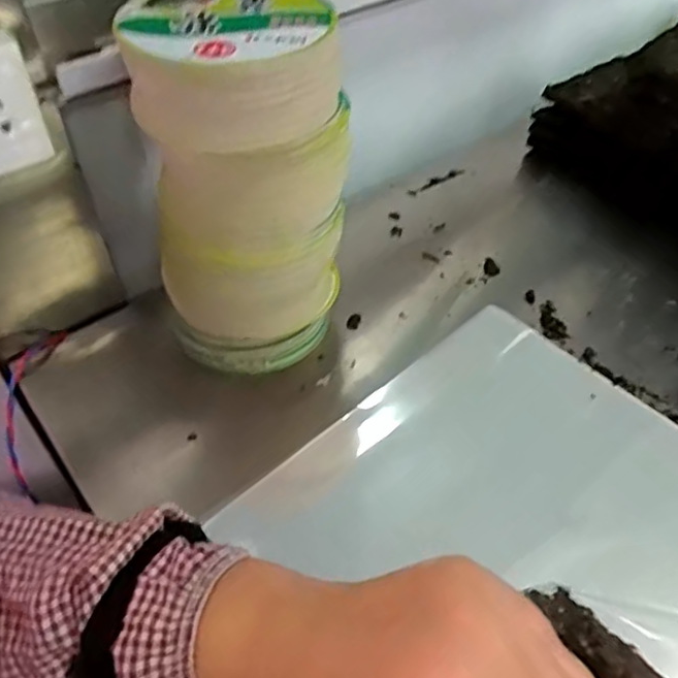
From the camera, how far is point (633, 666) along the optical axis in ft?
0.74

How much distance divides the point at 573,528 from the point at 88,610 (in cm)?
39.0

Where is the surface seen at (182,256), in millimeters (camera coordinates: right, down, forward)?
(-121, -64, 498)

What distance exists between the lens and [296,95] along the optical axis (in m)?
0.40

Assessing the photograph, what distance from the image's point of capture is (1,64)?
473 millimetres

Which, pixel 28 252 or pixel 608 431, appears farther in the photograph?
pixel 28 252

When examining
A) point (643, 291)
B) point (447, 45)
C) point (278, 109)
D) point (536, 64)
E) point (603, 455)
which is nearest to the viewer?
point (278, 109)

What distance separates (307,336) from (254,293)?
0.08 metres

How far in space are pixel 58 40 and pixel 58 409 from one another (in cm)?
33.6

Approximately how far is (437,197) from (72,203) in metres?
0.41

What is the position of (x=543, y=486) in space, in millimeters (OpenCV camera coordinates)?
(169, 121, 533)

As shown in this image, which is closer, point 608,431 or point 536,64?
point 608,431

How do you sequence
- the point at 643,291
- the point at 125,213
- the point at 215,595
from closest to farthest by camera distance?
the point at 215,595, the point at 643,291, the point at 125,213

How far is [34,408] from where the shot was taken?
614 millimetres

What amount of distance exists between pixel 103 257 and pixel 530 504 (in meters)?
0.53

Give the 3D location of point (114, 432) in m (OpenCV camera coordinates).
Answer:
(-0.237, 0.098, 0.688)

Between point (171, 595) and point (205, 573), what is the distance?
0.61 inches

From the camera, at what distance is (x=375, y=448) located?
549mm

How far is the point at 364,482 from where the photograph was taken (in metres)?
0.55

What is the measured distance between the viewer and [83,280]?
0.79 metres

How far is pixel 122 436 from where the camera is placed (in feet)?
2.28

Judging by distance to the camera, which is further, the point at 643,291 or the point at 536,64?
the point at 536,64

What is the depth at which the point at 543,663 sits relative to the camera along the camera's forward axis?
0.699ft
